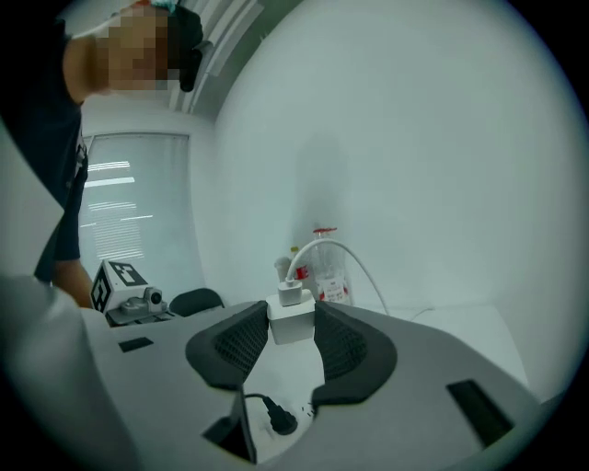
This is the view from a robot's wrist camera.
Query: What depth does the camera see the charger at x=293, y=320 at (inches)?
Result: 4 in.
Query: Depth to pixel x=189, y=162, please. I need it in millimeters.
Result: 1128 mm.
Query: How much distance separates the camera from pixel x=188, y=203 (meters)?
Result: 1.11 m.
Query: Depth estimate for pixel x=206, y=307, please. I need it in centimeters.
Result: 98 cm.
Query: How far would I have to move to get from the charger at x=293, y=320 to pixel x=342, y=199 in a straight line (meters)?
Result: 0.40 m.
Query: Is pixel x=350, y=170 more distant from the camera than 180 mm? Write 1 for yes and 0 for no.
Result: 1
